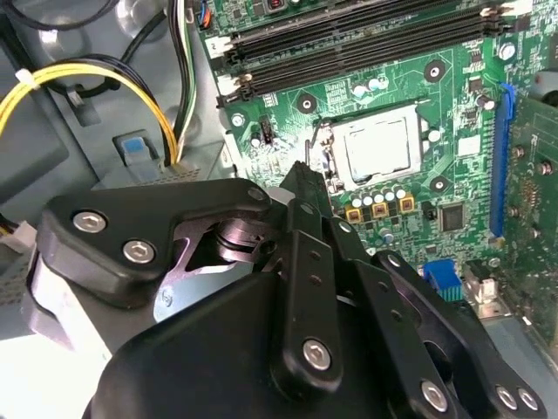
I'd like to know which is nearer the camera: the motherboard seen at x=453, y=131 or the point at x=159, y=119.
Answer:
The point at x=159, y=119.
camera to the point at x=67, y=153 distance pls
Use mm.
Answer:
229 mm.
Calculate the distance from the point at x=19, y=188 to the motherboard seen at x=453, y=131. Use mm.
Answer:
255 mm.
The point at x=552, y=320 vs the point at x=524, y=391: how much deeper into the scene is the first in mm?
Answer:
118 mm.
